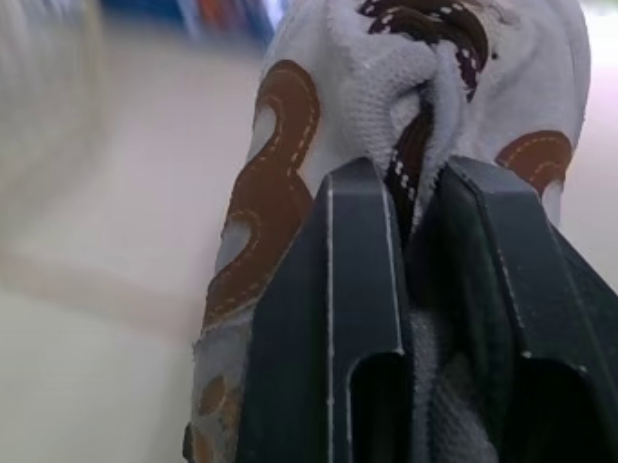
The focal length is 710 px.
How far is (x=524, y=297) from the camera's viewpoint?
0.067m

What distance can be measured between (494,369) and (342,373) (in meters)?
0.016

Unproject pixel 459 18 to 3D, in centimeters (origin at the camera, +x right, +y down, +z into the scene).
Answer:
(2.5, -3.6, 11.6)

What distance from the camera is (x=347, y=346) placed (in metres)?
0.063

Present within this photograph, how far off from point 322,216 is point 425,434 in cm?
2.5

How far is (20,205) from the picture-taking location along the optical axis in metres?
0.252

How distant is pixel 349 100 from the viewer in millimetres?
98

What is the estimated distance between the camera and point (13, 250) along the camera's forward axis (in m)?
0.237

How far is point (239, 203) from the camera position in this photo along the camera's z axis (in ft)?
0.373

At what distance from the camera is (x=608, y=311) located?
0.219 ft

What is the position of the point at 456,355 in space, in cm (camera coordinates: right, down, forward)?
(1.5, 1.3, 7.5)

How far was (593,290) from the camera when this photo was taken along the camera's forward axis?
2.70 inches

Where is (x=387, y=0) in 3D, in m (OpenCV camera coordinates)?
(0.013, -0.039, 0.115)

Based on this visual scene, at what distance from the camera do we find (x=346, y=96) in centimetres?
10.0
